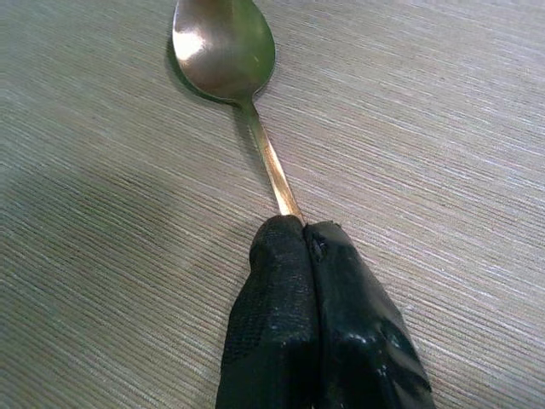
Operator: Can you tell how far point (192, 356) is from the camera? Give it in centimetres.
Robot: 9.9
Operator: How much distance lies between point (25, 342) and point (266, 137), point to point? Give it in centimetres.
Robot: 10.0
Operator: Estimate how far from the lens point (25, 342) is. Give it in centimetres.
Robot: 10.4
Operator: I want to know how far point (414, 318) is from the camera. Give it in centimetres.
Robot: 10.0
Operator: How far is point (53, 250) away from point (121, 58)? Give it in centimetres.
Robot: 8.7
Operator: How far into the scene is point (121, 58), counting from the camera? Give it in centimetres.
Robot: 15.1
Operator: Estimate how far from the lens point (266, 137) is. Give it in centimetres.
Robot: 12.6
